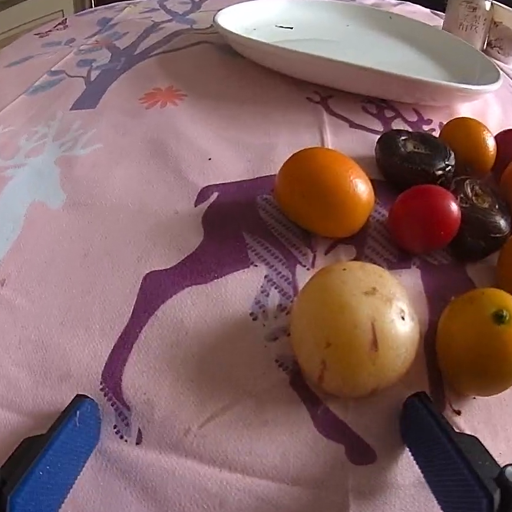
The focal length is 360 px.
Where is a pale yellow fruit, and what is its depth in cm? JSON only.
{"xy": [354, 323], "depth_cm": 9.5}
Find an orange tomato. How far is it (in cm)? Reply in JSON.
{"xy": [324, 193], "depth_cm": 13.0}
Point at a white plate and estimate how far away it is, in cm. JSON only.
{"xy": [350, 47], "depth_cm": 27.4}
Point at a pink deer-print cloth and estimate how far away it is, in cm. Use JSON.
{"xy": [95, 235], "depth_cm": 15.1}
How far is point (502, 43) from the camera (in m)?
0.307
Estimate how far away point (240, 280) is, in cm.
13.8
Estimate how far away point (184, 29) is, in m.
0.306
